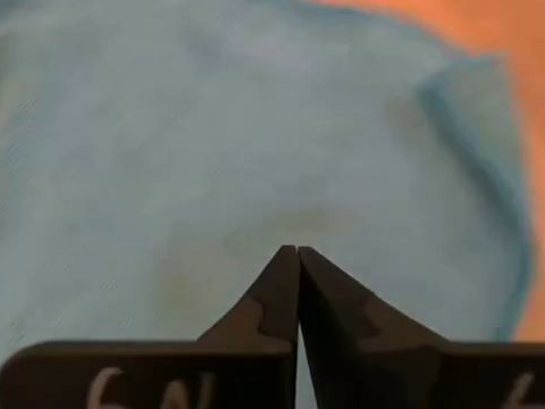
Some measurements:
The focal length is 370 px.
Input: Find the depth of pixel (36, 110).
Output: 17.6 cm
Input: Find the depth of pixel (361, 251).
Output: 13.0 cm
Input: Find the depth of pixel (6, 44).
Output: 19.5 cm
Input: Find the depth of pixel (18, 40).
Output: 19.5 cm
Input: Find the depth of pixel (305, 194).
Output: 14.0 cm
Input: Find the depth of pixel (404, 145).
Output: 14.1 cm
